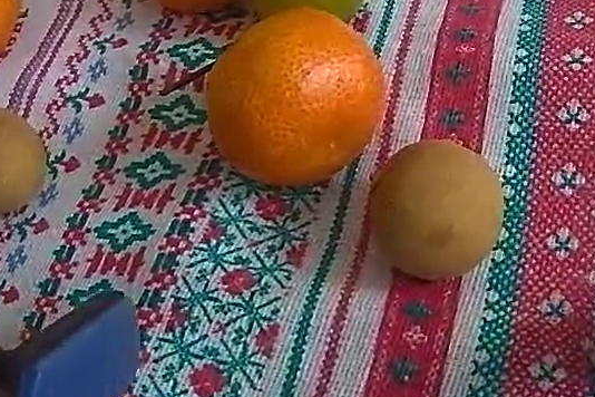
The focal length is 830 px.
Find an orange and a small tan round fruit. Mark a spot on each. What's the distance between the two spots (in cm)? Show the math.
Orange: pixel (293, 98), depth ≈ 16.1 cm
Small tan round fruit: pixel (435, 194), depth ≈ 15.4 cm
Offset in the image plane ≈ 3.2 cm
Depth offset = 16.1 - 15.4 = 0.7 cm
Straight-line distance = √(offset in the image plane² + depth offset²) = √(3.2² + 0.7²) = 3.3 cm
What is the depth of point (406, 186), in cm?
15.5
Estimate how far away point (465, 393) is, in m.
0.147
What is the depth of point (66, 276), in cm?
17.5
